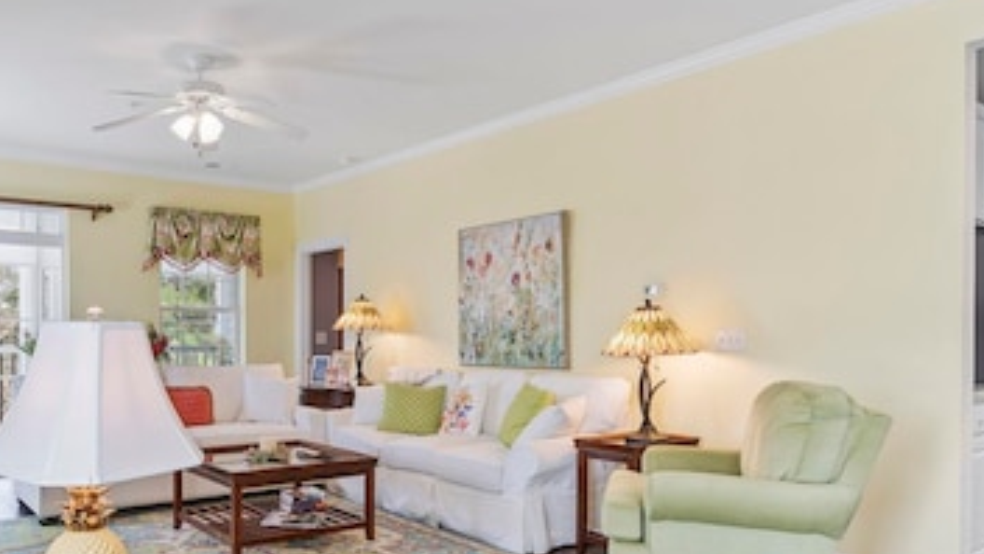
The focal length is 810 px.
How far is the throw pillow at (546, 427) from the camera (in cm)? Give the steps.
Edge pixels: (512, 447), (580, 405)
True size ≈ 42.4 cm
Size in the image = sqrt((580 - 512)^2 + (447 - 405)^2) = 80 px
Depth = focal length * true size / size in the image = 810 * 42.4 / 80 = 429.3 cm
